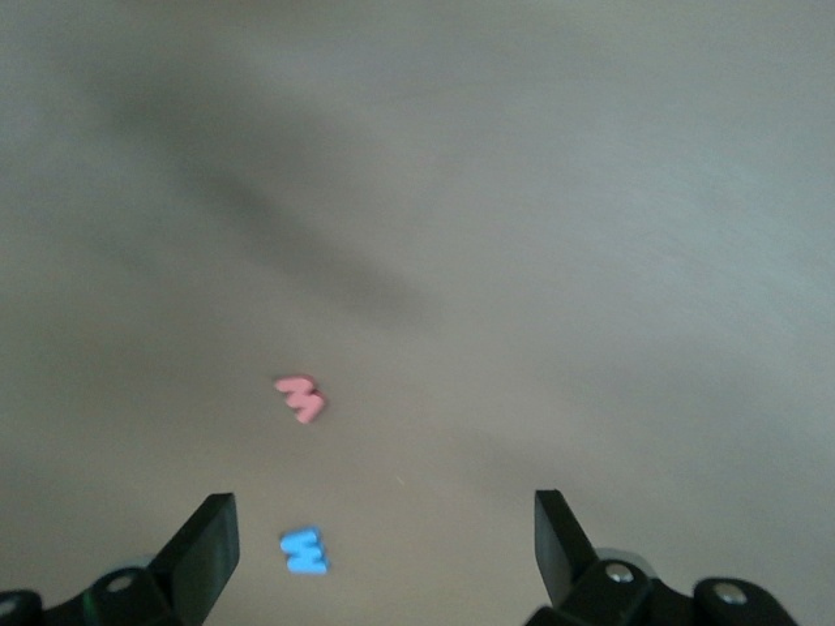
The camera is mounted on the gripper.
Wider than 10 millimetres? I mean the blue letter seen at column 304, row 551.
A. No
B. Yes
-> B
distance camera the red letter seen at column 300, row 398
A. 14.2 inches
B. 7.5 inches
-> A
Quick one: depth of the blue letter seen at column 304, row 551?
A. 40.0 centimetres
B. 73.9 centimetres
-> A
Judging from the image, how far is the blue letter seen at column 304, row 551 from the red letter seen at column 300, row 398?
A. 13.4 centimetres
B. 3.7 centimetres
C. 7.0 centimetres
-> A
